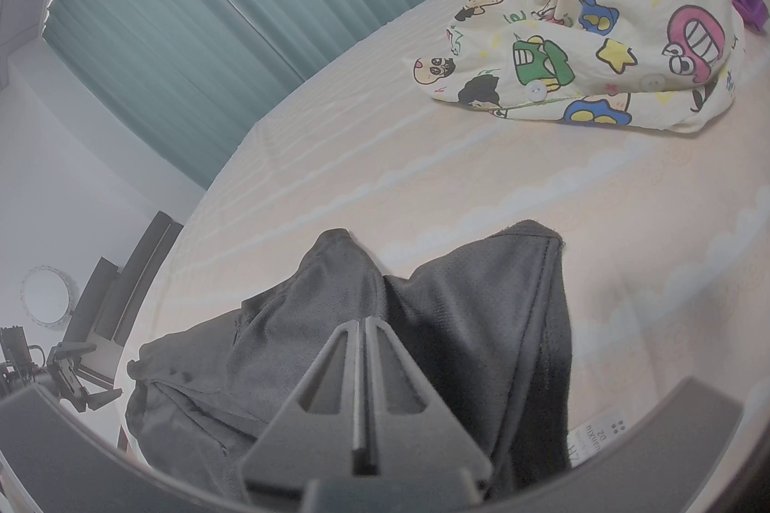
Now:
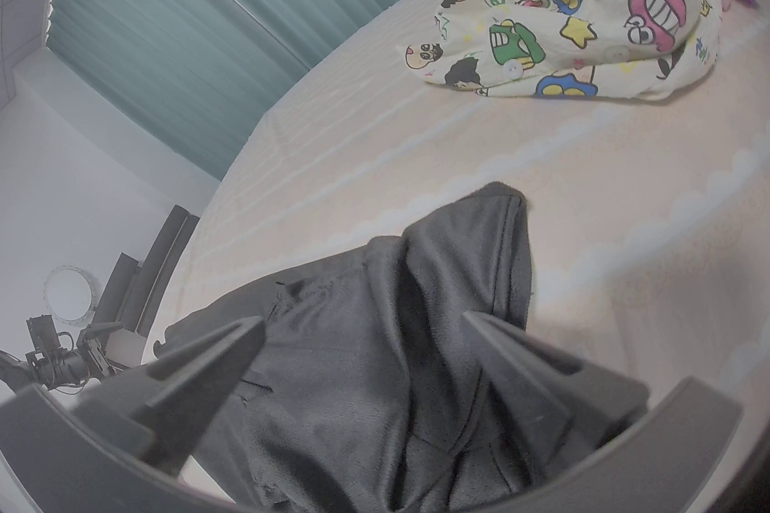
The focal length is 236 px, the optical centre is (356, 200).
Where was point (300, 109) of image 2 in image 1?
[292, 120]
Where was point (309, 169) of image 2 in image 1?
[301, 187]
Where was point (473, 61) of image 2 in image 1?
[492, 79]
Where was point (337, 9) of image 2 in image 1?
[336, 22]
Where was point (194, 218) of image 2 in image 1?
[178, 227]
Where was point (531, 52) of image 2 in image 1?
[558, 73]
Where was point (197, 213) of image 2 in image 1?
[181, 222]
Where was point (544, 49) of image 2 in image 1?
[574, 71]
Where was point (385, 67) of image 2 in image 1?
[386, 82]
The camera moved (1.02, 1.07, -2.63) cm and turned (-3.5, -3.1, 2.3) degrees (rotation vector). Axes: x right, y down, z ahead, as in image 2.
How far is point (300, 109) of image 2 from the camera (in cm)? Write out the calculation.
Same point in image 1: (292, 120)
Lens distortion: small
With the camera's turn undone = (292, 120) rotated by (3.5, 3.1, -2.3) degrees = (301, 107)
Parallax in y = 107 - 109 = -2 px, too small to triangulate
Depth ≈ 65.1 cm
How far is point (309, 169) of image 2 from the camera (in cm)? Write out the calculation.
Same point in image 1: (301, 187)
Lens distortion: small
With the camera's turn undone = (301, 187) rotated by (3.5, 3.1, -2.3) degrees = (313, 175)
Parallax in y = 175 - 169 = 6 px, too small to triangulate
Depth ≈ 33.6 cm
